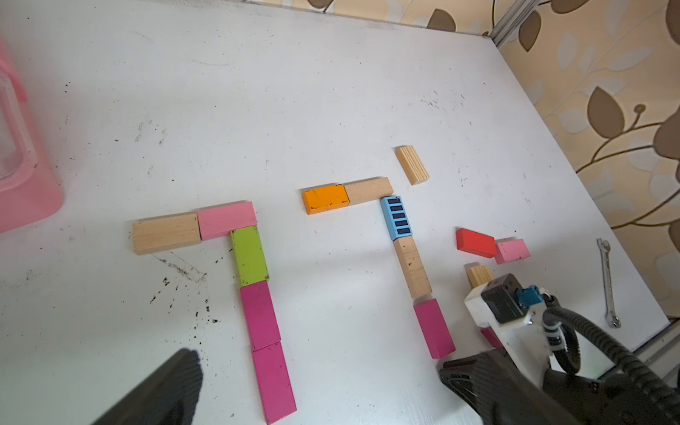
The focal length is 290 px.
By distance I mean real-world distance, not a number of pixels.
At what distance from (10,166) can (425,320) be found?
42.0 cm

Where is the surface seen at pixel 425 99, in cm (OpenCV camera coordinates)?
(16.7, -20.6, 54.8)

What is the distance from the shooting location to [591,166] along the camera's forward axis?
0.646 meters

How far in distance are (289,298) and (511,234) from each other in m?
0.382

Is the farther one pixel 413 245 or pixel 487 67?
pixel 487 67

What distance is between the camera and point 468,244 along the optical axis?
42.2 centimetres

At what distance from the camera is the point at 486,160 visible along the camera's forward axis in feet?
1.752

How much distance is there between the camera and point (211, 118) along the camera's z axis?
0.380 meters

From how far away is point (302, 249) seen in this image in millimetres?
350

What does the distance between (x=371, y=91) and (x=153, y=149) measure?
35.2cm

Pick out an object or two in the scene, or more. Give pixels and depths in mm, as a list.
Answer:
- ribbed wood block (413, 164): 449 mm
- wood bar (369, 189): 403 mm
- pink block (512, 251): 445 mm
- orange block (325, 198): 373 mm
- blue striped block (396, 218): 402 mm
- plain wood block (413, 265): 376 mm

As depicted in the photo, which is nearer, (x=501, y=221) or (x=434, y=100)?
(x=501, y=221)

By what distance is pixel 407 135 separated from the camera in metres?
0.491

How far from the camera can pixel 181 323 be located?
281 millimetres

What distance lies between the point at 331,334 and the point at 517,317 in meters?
0.187

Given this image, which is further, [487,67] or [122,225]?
[487,67]

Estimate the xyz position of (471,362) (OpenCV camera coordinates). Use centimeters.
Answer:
(14.9, 15.9, 32.8)

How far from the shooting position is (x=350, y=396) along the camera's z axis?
11.98 inches
